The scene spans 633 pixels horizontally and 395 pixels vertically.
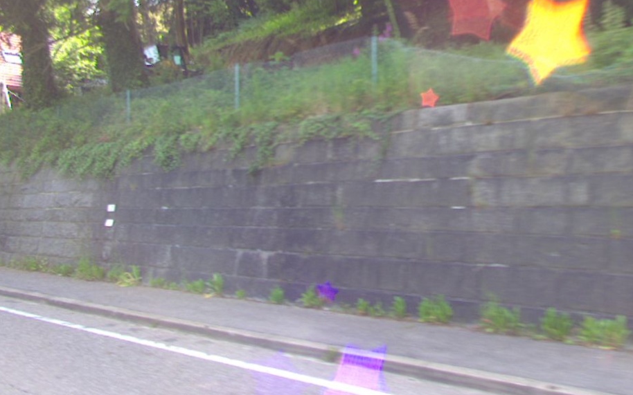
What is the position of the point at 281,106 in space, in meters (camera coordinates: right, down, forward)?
(-0.52, -1.36, 10.69)

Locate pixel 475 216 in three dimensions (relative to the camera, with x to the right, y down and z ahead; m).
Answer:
(1.71, 0.20, 7.32)

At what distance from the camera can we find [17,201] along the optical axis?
16.3 m

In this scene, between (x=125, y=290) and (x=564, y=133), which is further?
(x=125, y=290)

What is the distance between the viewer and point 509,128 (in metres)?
7.23

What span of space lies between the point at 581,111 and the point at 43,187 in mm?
12212

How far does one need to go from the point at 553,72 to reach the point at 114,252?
8.42 m

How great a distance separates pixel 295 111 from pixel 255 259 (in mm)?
2104

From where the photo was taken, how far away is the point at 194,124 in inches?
462

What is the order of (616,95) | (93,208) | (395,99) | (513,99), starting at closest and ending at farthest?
(616,95) < (513,99) < (395,99) < (93,208)

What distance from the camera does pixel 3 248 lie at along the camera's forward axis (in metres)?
16.1

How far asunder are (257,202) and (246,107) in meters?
2.25

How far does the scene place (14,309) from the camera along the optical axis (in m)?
11.2

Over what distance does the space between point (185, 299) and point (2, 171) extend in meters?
8.94

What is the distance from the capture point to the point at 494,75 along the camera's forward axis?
25.6 ft

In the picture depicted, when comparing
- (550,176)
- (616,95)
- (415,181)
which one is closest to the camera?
(616,95)

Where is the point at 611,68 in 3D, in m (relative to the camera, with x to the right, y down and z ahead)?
(3.16, -1.35, 7.14)

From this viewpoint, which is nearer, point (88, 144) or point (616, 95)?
point (616, 95)

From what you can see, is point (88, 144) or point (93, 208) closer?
point (93, 208)

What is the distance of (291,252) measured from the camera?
30.3 ft

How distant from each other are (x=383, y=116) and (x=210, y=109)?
176 inches

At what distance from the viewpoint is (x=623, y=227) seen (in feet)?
20.1

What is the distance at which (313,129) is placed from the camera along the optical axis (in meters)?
9.36
